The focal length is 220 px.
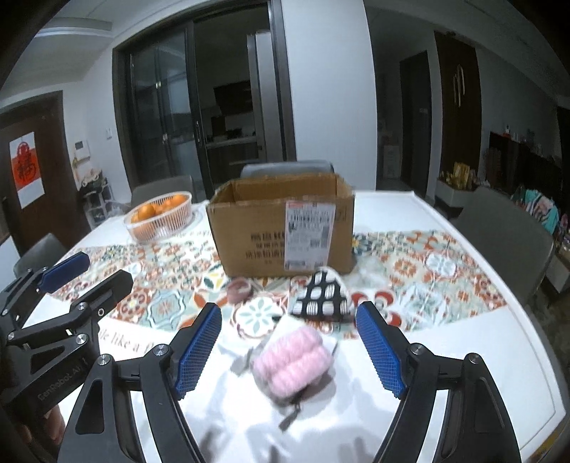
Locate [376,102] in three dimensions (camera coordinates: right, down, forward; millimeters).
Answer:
(600, -981, 1182)

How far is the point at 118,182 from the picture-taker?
1586 millimetres

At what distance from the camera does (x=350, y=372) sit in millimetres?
231

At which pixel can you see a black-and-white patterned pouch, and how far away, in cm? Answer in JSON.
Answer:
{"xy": [321, 294], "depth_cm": 30.1}

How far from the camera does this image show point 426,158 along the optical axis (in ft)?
7.625

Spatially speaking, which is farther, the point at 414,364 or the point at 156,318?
the point at 156,318

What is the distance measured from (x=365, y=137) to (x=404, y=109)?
2290 mm

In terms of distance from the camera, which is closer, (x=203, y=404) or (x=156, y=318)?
(x=203, y=404)

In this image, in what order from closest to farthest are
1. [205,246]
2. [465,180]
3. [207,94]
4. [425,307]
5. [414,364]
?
[414,364] → [425,307] → [205,246] → [465,180] → [207,94]

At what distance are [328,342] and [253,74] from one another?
6.053 ft

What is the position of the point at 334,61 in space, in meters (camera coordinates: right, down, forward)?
(0.308, -1.223, 1.051)

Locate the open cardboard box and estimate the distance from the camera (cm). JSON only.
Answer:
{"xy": [280, 231], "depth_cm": 34.1}

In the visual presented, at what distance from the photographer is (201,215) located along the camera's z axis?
70.1cm

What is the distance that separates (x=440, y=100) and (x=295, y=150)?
6.356 feet

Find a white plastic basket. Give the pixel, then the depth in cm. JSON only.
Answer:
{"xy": [160, 218], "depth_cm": 54.6}

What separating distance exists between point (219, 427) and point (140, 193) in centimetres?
99.4

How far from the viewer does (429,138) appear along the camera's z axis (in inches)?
83.38

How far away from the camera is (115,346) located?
0.264 metres

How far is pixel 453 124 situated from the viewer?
66.22 inches

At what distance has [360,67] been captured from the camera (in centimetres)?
105.2
